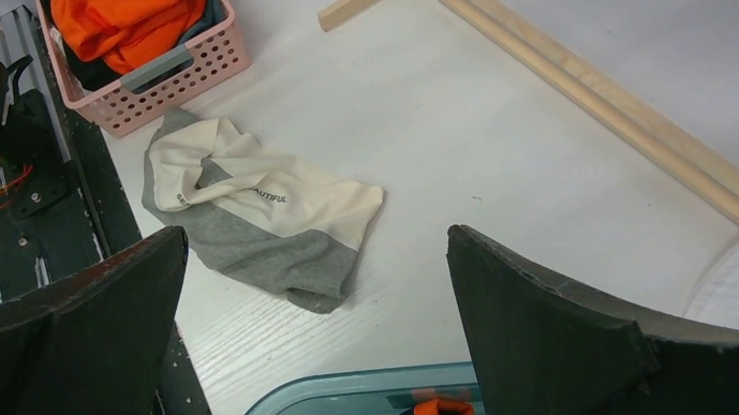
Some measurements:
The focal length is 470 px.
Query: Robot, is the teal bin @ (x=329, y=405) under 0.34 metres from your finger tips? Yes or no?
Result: Yes.
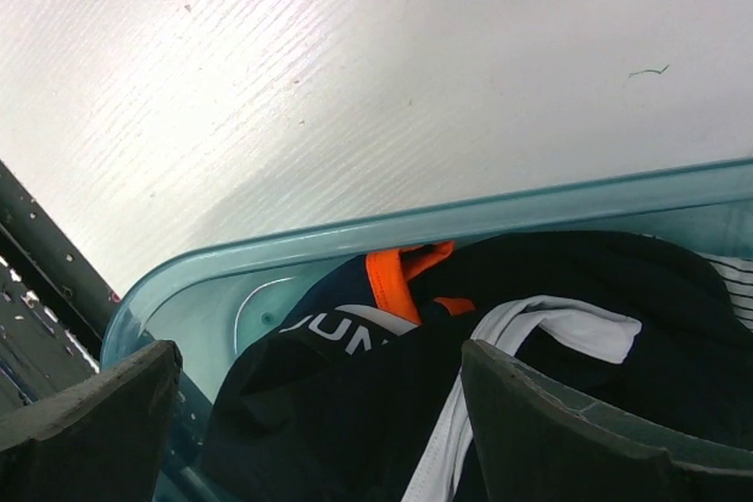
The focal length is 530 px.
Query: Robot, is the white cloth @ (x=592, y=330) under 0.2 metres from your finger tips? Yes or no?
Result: Yes.
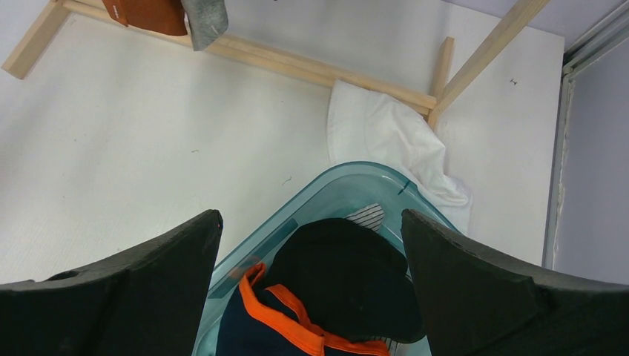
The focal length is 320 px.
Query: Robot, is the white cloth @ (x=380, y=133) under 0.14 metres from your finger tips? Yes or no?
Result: No.
